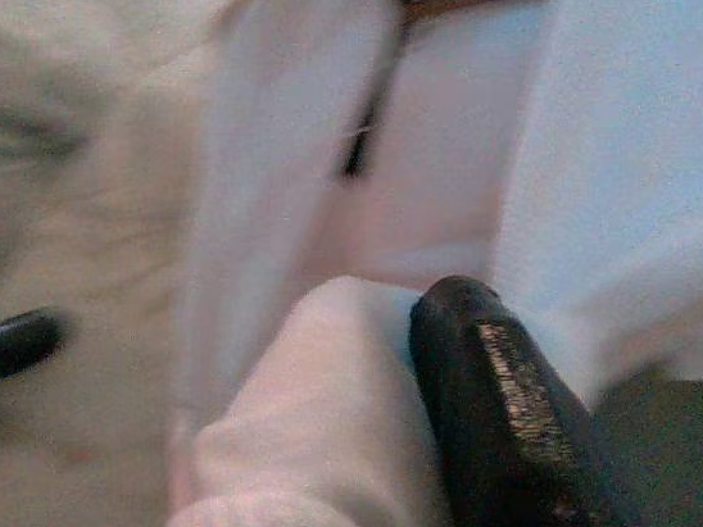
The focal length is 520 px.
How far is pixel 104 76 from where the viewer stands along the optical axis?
2.759ft

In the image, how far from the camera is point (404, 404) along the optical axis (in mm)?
72

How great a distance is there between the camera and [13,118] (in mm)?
777

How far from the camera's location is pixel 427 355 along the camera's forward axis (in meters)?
0.07

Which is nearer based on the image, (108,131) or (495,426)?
(495,426)

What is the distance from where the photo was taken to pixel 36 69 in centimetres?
81.5

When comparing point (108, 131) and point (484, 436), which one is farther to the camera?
point (108, 131)

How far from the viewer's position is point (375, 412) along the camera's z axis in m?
0.07

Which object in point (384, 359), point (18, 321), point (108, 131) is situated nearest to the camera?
point (384, 359)

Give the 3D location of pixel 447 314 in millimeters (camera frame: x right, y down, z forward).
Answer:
(14, 7, 74)

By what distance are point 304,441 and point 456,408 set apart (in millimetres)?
19

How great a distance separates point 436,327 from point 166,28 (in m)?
1.00

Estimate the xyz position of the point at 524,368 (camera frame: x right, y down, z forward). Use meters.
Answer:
(0.021, 0.013, 0.062)

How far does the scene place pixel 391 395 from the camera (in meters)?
0.07

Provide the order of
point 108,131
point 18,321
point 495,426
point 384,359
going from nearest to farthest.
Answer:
point 495,426, point 384,359, point 18,321, point 108,131

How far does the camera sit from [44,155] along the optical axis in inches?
30.24

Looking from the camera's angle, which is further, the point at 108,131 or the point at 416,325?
the point at 108,131

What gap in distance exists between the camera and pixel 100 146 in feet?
2.62

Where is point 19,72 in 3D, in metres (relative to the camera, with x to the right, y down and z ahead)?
(-0.518, -0.299, 0.806)

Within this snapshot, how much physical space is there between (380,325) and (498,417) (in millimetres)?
30
